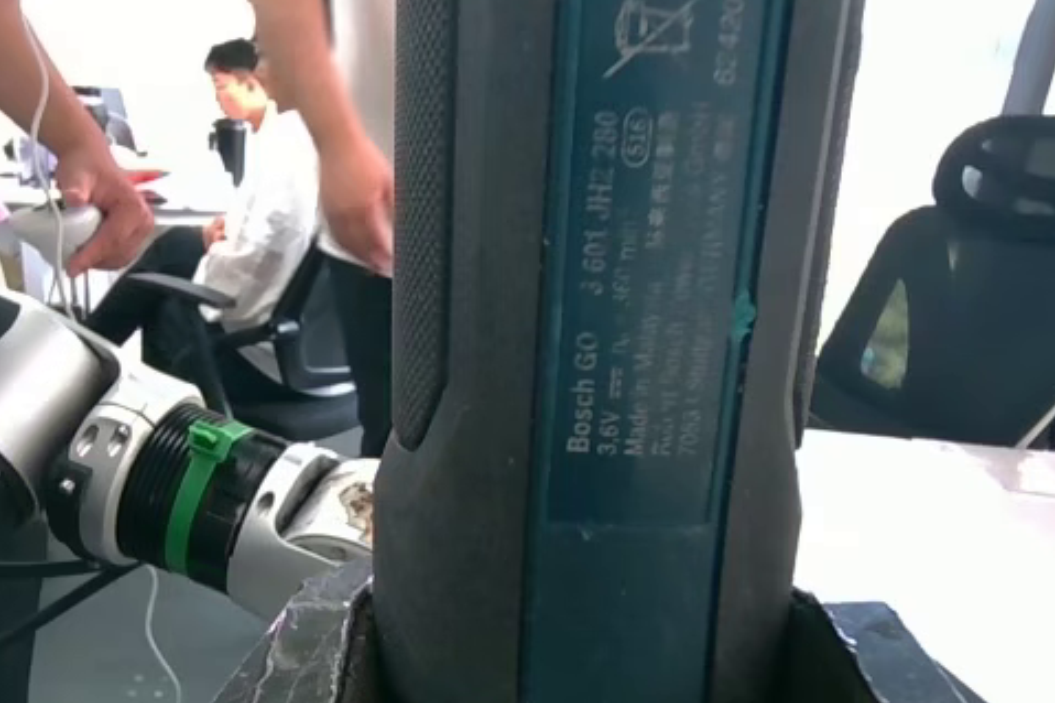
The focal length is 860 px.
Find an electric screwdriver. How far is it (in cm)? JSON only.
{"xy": [611, 175], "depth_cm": 5.9}
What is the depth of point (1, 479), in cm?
26.2
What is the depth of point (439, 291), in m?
0.064
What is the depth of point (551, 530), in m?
0.064
